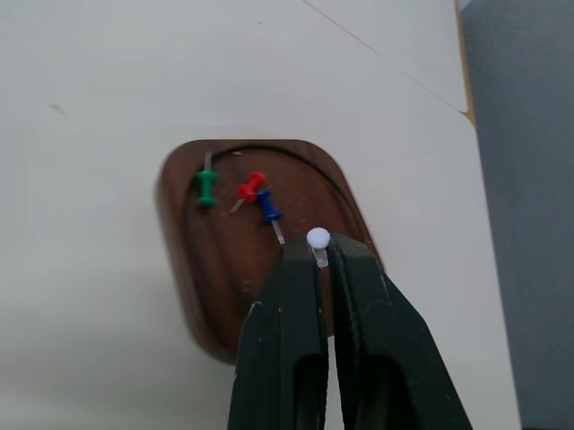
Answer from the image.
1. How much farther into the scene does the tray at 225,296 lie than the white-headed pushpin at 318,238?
approx. 0.04 metres
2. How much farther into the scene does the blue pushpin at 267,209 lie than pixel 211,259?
approx. 0.02 metres
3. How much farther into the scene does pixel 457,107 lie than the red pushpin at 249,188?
approx. 0.19 metres
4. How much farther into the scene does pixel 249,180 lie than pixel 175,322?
approx. 0.03 metres
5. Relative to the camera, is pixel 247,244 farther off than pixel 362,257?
yes
